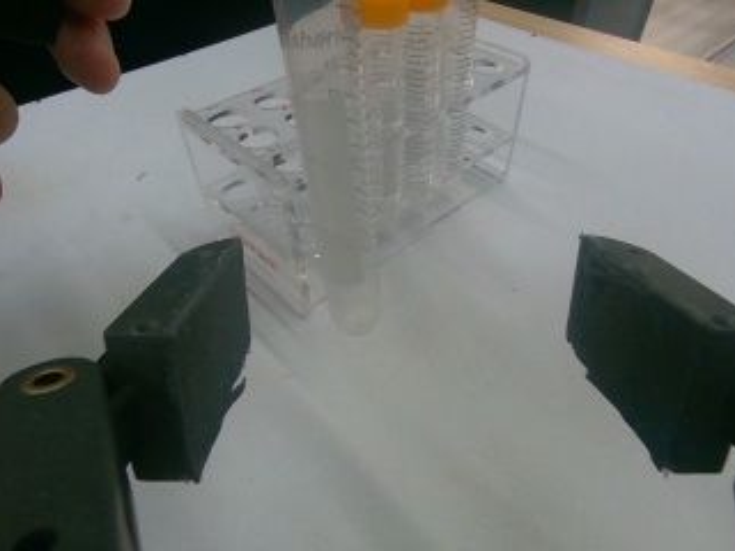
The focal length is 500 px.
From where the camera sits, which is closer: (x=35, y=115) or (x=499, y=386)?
(x=499, y=386)

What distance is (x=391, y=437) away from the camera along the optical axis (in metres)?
0.189

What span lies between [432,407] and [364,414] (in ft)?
0.090

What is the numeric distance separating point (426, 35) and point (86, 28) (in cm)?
12.8

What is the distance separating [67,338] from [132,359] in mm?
190

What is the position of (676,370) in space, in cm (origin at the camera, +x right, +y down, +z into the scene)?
(4.7, 1.4, 7.4)

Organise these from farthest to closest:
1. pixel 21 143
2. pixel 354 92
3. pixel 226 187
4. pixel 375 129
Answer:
pixel 21 143 → pixel 226 187 → pixel 375 129 → pixel 354 92

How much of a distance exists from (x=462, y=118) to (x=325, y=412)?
155mm

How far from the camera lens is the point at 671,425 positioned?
0.076 meters

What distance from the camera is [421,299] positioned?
0.237 m

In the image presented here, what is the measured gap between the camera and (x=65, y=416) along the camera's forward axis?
0.199ft

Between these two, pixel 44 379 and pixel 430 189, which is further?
pixel 430 189

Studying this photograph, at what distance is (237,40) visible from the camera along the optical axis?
47.2cm

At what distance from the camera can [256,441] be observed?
0.190 m

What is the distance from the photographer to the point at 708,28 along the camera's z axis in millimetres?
2263

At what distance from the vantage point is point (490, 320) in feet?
0.744

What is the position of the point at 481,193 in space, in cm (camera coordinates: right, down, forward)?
(6.7, -4.8, 29.1)

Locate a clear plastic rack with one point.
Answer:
(267, 173)
